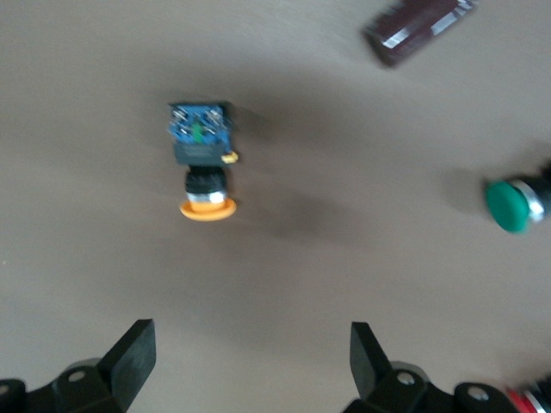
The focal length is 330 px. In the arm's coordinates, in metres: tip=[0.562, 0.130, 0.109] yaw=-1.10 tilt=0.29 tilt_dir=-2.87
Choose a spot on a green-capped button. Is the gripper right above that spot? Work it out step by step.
Green-capped button: pixel (508, 204)
Going straight down, the gripper lands at: (270, 226)
Offset right in the image ≈ 0.164 m
Offset up in the image ≈ 0.032 m
Image right, in the arm's axes = (cos(yaw), sin(yaw)) = (cos(-1.10), sin(-1.10)) = (0.454, -0.891)
Image up, in the arm's axes = (-sin(yaw), cos(yaw)) = (0.891, 0.454)
Move = offset right * image right + offset up * image up = 0.164 * (0.454, -0.891) + 0.032 * (0.891, 0.454) = (0.103, -0.132) m
Goal = tip + move = (0.562, 0.130) + (0.103, -0.132) = (0.665, -0.002) m
Length of the move = sqrt(0.103^2 + (-0.132)^2) = 0.167 m
Lined up (within 0.02 m)? 0.167 >= 0.02, so no
